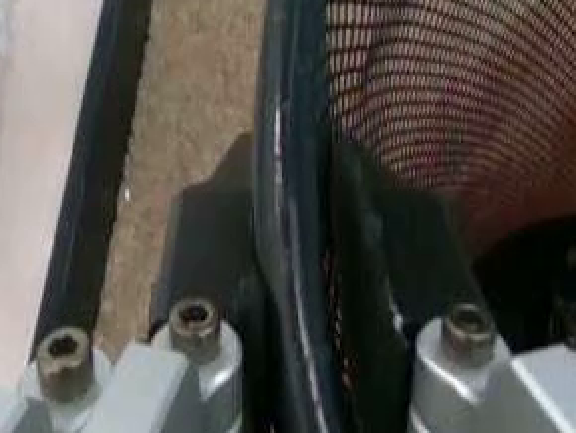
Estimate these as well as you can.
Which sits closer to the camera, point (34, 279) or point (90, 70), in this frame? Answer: Point (34, 279).
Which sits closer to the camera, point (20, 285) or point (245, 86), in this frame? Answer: Point (20, 285).
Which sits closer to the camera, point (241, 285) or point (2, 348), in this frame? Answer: Point (241, 285).
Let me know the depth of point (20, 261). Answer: 285 millimetres.
